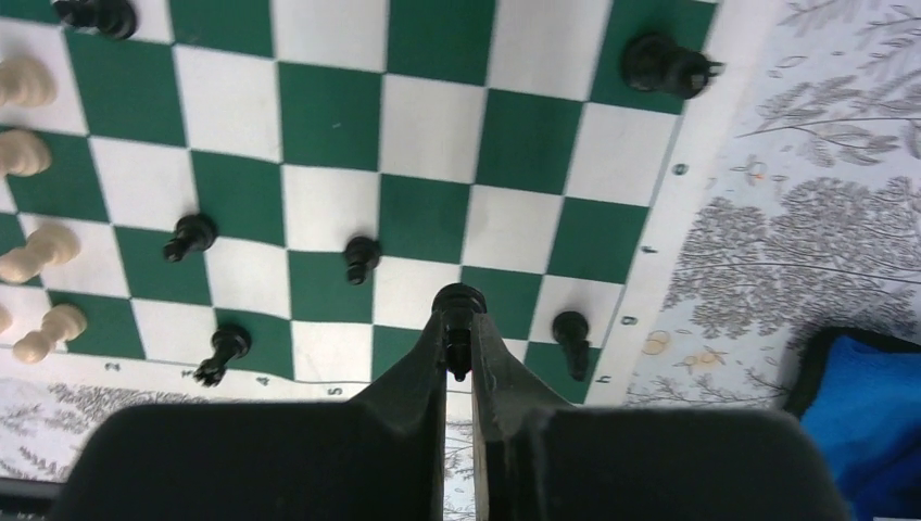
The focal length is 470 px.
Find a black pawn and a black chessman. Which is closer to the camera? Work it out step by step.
Black pawn: pixel (197, 230), depth: about 18.9 cm
Black chessman: pixel (231, 341), depth: about 21.6 cm
Compare the depths: 18.9 < 21.6
Answer: black pawn
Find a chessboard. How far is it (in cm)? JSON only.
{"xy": [436, 127], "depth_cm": 17.5}
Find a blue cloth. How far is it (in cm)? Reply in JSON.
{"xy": [861, 418], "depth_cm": 23.3}
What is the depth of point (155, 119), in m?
0.17
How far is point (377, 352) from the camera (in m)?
0.23
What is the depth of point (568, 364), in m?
0.21
